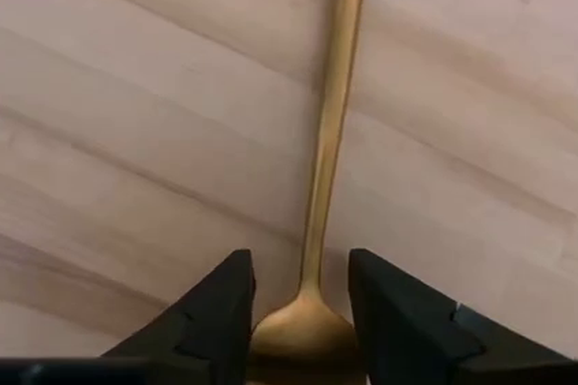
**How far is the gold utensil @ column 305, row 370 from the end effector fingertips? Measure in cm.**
Roughly 2.5 cm

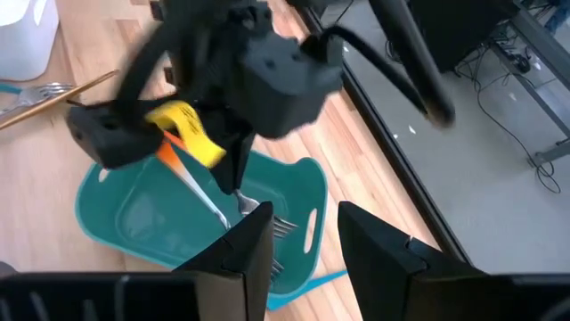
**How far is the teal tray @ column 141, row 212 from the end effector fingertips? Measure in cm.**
Roughly 24.5 cm

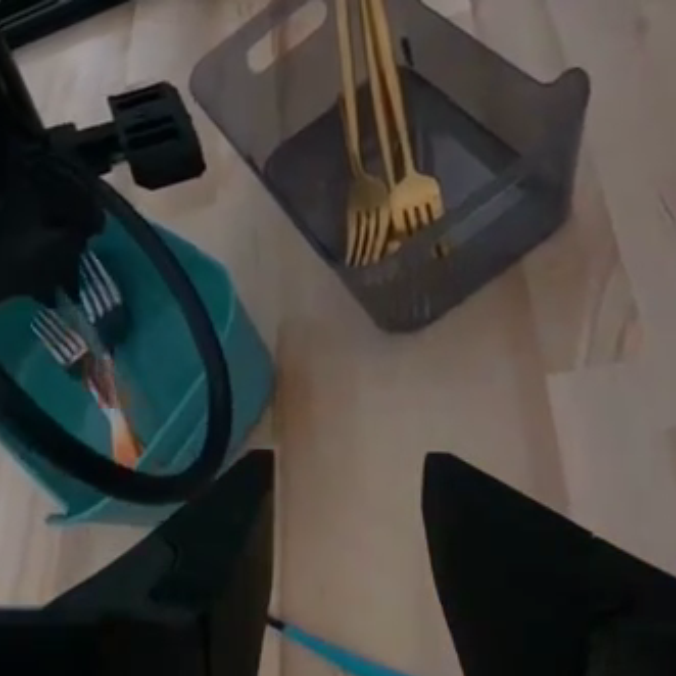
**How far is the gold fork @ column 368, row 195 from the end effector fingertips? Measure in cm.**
Roughly 29.2 cm

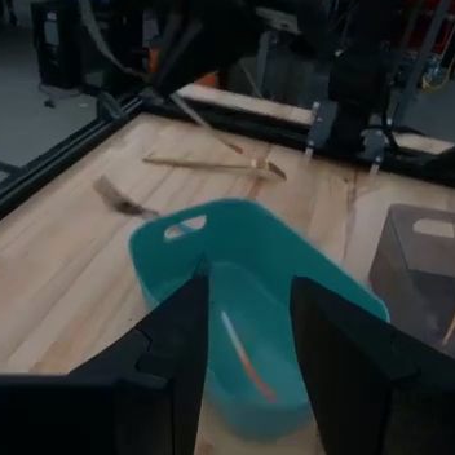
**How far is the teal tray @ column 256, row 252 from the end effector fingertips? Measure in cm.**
Roughly 33.3 cm

